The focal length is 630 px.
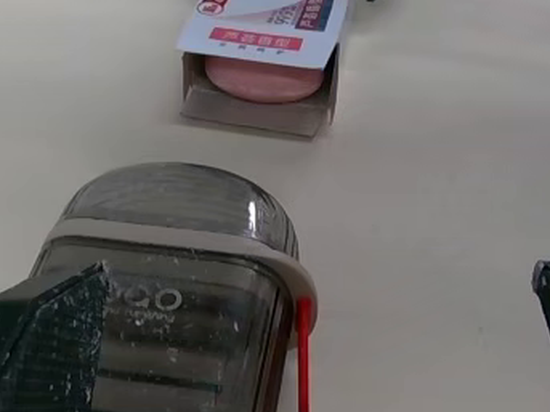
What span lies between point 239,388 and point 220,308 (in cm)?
1.9

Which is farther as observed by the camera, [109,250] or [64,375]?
[109,250]

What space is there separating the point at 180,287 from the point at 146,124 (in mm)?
119

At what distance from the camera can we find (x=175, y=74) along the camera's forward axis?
0.273 metres

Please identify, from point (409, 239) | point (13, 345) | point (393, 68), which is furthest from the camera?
point (393, 68)

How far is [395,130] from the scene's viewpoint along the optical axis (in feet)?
0.821

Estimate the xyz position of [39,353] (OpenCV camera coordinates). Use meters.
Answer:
(-0.027, 0.017, 0.072)

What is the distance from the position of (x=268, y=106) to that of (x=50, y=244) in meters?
0.124

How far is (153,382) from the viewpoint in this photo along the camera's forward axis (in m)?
0.128

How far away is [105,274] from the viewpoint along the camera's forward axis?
100 millimetres

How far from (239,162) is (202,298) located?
0.326 ft

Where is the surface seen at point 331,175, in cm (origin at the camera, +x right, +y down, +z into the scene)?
(2.0, -1.1, 23.0)

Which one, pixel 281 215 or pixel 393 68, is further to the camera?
pixel 393 68

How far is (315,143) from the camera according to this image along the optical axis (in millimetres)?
243

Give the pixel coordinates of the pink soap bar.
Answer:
[268, 79]

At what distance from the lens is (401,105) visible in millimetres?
263

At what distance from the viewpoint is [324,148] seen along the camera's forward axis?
0.241m

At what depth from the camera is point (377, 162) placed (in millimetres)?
236
